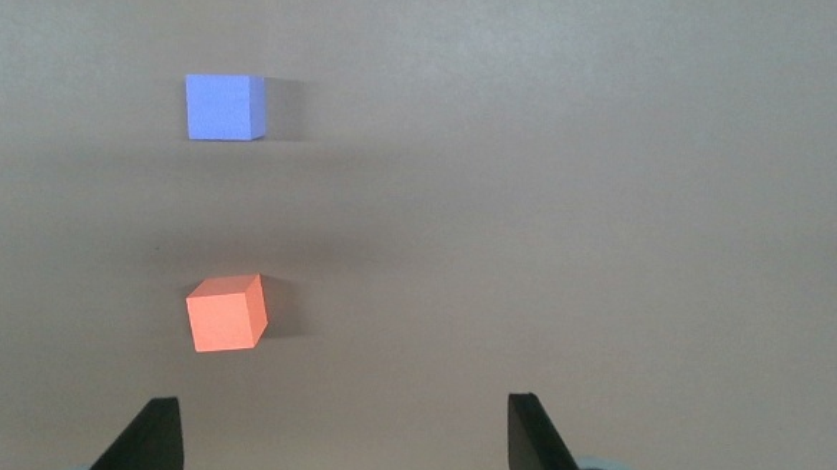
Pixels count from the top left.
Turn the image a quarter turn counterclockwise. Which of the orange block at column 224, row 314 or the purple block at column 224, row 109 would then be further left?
the purple block
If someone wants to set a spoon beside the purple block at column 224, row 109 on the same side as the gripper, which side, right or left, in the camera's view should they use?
right
